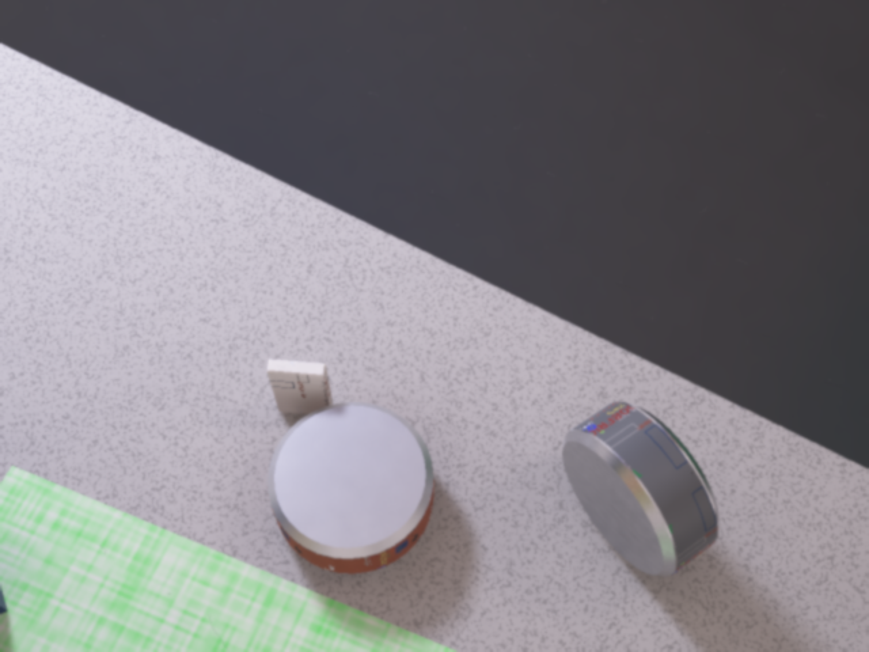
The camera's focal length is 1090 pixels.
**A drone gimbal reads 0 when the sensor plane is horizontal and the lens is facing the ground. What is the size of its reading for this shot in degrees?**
29

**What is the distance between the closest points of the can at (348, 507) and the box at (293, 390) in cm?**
0.8

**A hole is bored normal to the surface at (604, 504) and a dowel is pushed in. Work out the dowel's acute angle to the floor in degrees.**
0

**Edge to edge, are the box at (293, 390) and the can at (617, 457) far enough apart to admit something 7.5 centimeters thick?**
Yes

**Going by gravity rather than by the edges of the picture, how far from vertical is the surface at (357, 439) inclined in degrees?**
90

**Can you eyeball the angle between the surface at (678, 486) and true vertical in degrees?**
66

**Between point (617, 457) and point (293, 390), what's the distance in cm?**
17.9

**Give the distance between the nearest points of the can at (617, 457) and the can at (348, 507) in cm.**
6.7

